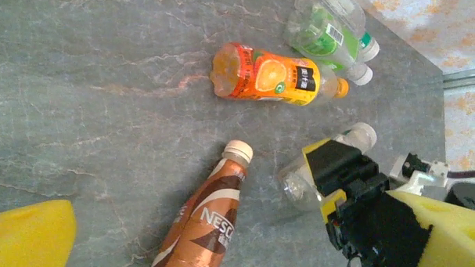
If the orange label @ <268, 77> were packed so it is in the same image column as the orange bottle @ <196, 243>, would that mean pushing it left?
yes
If I put my fingers on the left side of the orange bottle @ <196, 243>, from the camera's view, are they between the orange bottle @ <196, 243> and the orange label @ <268, 77>?
no
